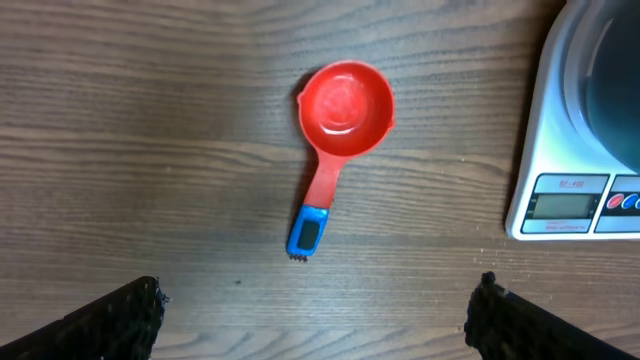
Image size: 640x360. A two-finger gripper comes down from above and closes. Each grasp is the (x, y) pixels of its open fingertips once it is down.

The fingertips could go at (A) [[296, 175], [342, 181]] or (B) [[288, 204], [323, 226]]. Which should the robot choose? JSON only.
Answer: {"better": "A", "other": "off_balance"}

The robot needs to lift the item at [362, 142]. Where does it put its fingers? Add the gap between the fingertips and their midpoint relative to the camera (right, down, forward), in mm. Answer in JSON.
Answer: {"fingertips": [[299, 151], [390, 136]], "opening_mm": 70, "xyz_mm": [18, -28, 244]}

